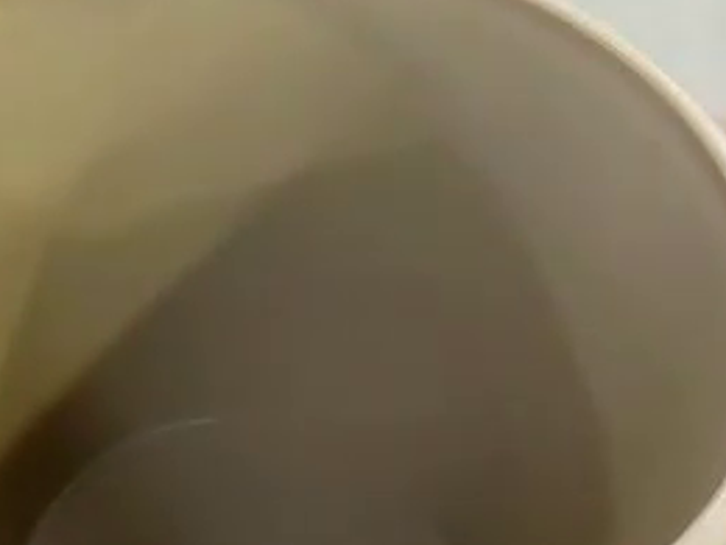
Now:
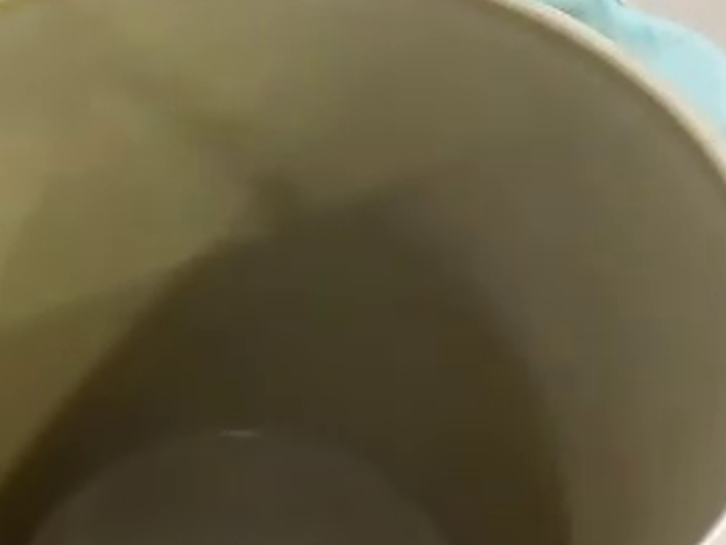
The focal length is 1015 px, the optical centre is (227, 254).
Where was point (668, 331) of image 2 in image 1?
on the gripper
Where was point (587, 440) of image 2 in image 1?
on the gripper
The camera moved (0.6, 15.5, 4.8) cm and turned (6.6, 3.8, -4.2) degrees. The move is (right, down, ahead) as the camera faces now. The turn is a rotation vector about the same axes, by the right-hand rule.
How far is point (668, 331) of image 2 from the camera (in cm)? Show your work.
In image 1: it moves with the camera, so can't triangulate
Depth by eye ~ 9.1 cm
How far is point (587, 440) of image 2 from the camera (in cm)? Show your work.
In image 1: it moves with the camera, so can't triangulate
Depth by eye ~ 10.6 cm
